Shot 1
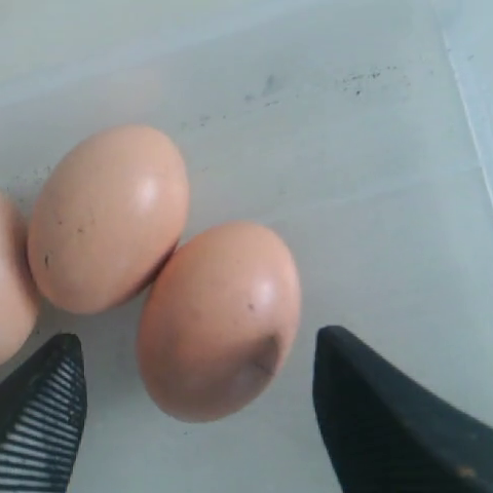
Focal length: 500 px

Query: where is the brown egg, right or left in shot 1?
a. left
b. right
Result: a.
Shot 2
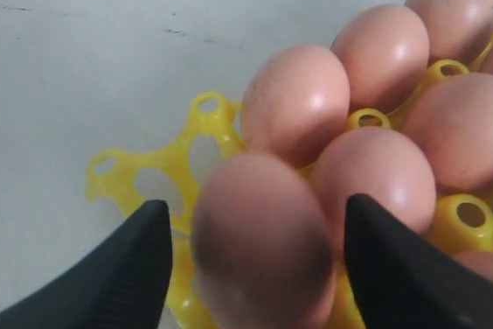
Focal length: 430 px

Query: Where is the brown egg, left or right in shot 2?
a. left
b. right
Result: b.
